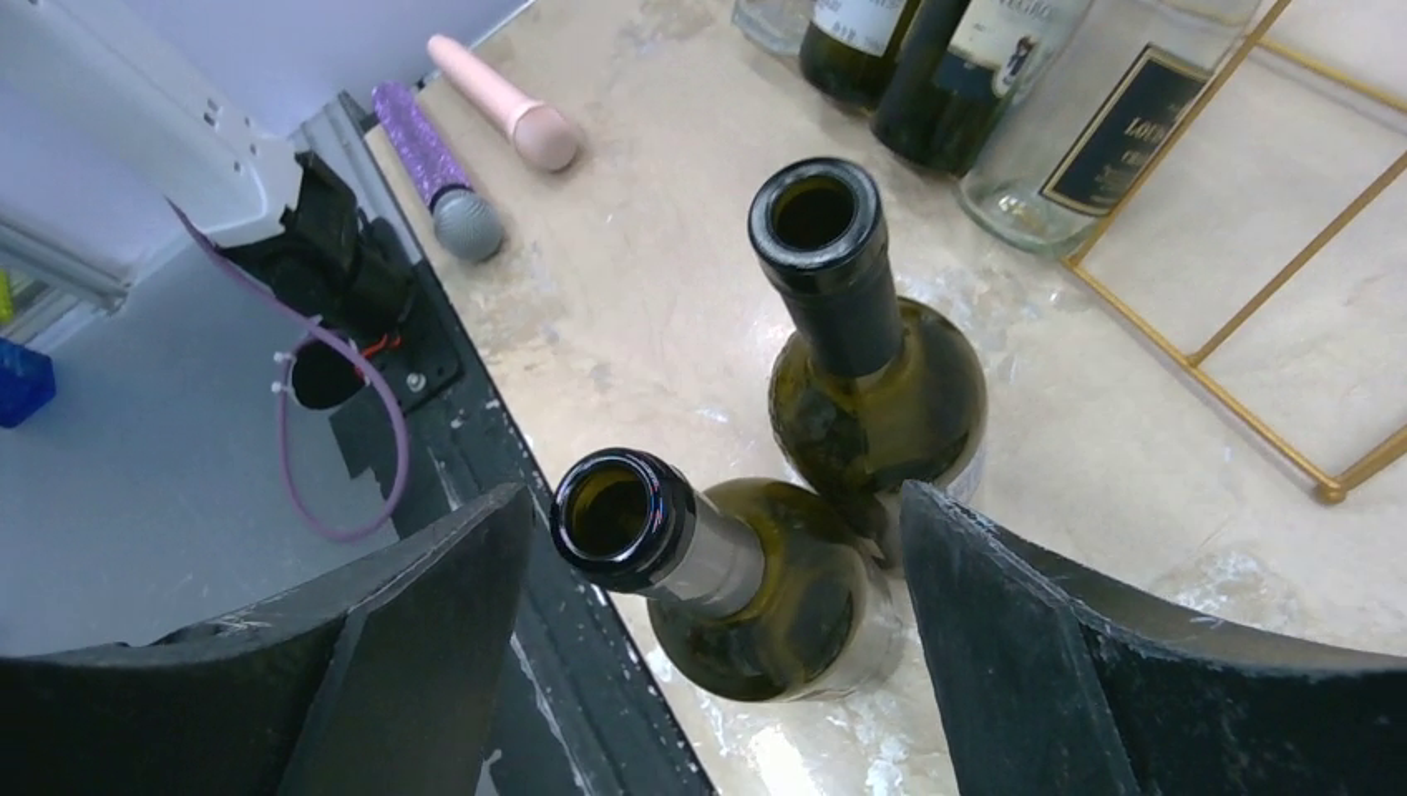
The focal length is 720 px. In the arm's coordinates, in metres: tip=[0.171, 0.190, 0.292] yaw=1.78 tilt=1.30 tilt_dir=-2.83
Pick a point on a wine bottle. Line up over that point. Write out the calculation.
Wine bottle: pixel (774, 621)
Going straight down, the gripper lands at: (716, 542)
Gap right in the picture: about -0.004 m
Gap up in the picture: about -0.004 m
Picture right, in the arm's axes = (cos(yaw), sin(yaw)) = (cos(1.78), sin(1.78)) = (-0.208, 0.978)
Picture up, in the arm's axes = (-sin(yaw), cos(yaw)) = (-0.978, -0.208)
Move = gap right * picture right + gap up * picture up = -0.004 * (-0.208, 0.978) + (-0.004) * (-0.978, -0.208) = (0.005, -0.003) m
New position = tip + move = (0.171, 0.190) + (0.005, -0.003) = (0.176, 0.187) m
Distance to move = sqrt(0.005^2 + (-0.003)^2) = 0.006 m
Lined up to begin with (within 0.02 m)? 0.006 < 0.02, so yes
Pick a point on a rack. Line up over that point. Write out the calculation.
Rack: pixel (1331, 485)
Going straight down, the gripper lands at: (716, 542)
Gap right in the picture: about 0.228 m
Gap up in the picture: about 0.079 m
Picture right, in the arm's axes = (cos(yaw), sin(yaw)) = (cos(1.78), sin(1.78)) = (-0.208, 0.978)
Picture up, in the arm's axes = (-sin(yaw), cos(yaw)) = (-0.978, -0.208)
Move = gap right * picture right + gap up * picture up = 0.228 * (-0.208, 0.978) + 0.079 * (-0.978, -0.208) = (-0.125, 0.207) m
New position = tip + move = (0.171, 0.190) + (-0.125, 0.207) = (0.046, 0.397) m
Distance to move = sqrt((-0.125)^2 + 0.207^2) = 0.242 m
Lined up to begin with (within 0.02 m)? 0.242 >= 0.02, so no
